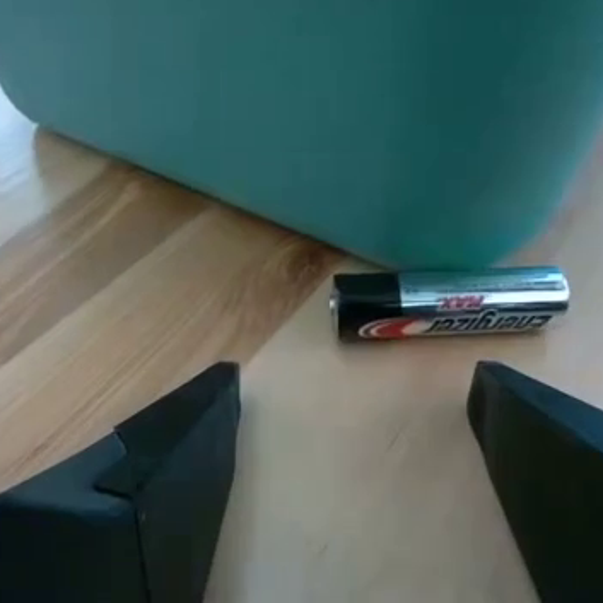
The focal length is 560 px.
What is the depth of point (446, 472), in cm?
10.7
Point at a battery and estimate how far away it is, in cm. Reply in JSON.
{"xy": [388, 304], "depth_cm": 12.1}
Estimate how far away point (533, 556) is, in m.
0.08
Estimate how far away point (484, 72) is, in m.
0.09
